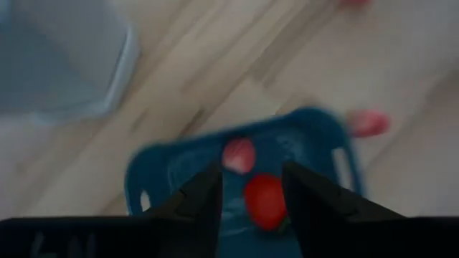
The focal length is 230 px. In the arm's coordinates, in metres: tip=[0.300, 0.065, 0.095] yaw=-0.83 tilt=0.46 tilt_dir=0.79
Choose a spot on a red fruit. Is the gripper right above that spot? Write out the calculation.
Red fruit: at (263, 193)
Spot straight below the gripper: (246, 165)
Offset right in the picture ≈ 0.013 m
Offset up in the picture ≈ -0.021 m
Picture right, in the arm's axes = (cos(yaw), sin(yaw)) = (cos(-0.83), sin(-0.83)) = (0.675, -0.738)
Picture up, in the arm's axes = (-sin(yaw), cos(yaw)) = (0.738, 0.675)
Move = offset right * picture right + offset up * picture up = 0.013 * (0.675, -0.738) + (-0.021) * (0.738, 0.675) = (-0.007, -0.024) m
Target = tip + move = (0.300, 0.065) + (-0.007, -0.024) = (0.293, 0.041) m
Length of the move = sqrt((-0.007)^2 + (-0.024)^2) = 0.025 m
Lined up (within 0.02 m)? 0.025 >= 0.02, so no
